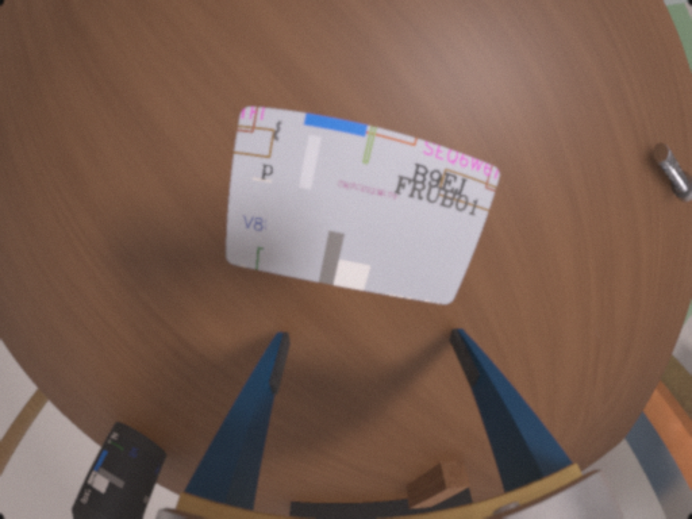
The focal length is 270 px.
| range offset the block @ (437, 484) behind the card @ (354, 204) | 7.3 cm. |
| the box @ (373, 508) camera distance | 20.8 cm. |
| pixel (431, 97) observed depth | 6.8 cm. |
